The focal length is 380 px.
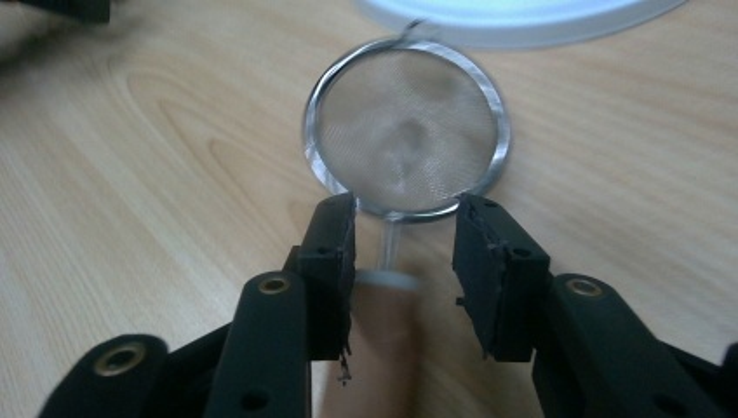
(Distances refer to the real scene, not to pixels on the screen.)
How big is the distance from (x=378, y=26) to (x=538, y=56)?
0.079 m

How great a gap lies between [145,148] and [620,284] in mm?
207

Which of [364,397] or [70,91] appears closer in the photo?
[364,397]

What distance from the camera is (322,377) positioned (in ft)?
0.356

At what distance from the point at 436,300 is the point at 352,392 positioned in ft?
0.126

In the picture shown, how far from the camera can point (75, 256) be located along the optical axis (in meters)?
0.164

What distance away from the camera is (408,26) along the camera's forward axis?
0.179m

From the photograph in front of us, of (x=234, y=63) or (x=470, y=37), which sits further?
(x=234, y=63)

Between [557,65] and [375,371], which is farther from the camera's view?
[557,65]

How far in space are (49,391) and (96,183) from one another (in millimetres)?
92

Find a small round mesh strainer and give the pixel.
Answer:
[406,136]

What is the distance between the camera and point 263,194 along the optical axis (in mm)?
158

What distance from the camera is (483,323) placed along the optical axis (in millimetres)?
81

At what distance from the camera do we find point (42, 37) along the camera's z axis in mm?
261

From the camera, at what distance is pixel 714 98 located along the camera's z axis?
13.5 centimetres

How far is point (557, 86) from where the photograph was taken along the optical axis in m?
0.151

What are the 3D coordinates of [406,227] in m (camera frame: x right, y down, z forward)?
(0.014, 0.007, 0.136)

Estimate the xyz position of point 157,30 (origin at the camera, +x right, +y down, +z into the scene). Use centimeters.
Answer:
(-13.2, -11.1, 23.4)
